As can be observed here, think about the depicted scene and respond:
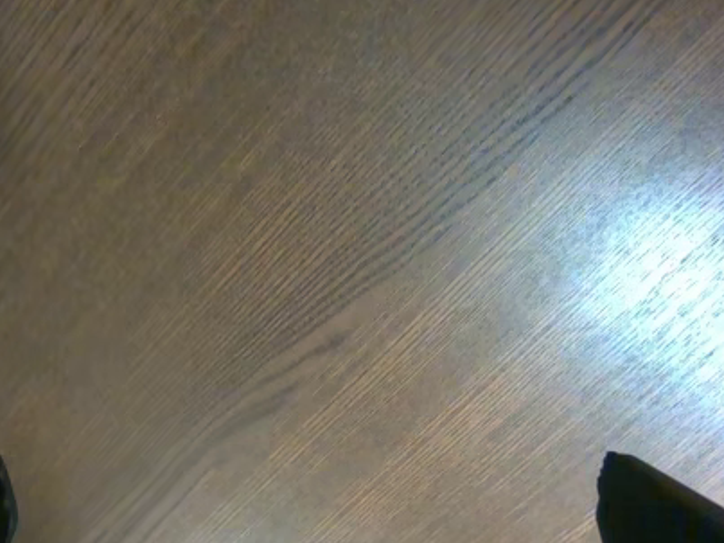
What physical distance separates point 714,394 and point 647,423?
0.120ft

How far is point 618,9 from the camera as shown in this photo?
0.269 m

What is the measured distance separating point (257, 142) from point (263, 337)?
0.315ft

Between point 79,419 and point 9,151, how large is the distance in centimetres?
14.1

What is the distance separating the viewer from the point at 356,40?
0.851 feet

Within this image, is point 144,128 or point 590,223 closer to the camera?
point 144,128

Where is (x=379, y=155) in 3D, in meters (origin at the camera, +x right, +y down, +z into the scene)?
(0.007, -0.054, 0.274)

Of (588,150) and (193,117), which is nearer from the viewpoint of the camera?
(193,117)

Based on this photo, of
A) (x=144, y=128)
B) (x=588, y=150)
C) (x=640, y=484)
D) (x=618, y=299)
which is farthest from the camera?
(x=618, y=299)

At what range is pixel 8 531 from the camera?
0.091 m

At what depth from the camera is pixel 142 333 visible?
284 mm

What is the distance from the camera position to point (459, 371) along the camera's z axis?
1.013 ft

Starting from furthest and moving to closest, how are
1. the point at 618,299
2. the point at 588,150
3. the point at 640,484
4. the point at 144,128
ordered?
the point at 618,299, the point at 588,150, the point at 144,128, the point at 640,484

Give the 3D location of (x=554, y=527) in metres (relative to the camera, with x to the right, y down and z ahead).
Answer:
(0.107, 0.145, 0.342)

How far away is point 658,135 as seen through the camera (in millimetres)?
287

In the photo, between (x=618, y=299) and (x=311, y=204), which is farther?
(x=618, y=299)

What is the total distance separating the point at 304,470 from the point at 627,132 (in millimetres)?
233

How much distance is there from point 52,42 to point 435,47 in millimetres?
170

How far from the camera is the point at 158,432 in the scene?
300 millimetres

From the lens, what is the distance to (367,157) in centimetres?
27.4

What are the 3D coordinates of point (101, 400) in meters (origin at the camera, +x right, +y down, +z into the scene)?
(-0.137, 0.068, 0.291)

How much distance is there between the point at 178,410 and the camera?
298 millimetres

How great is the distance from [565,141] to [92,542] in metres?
0.328
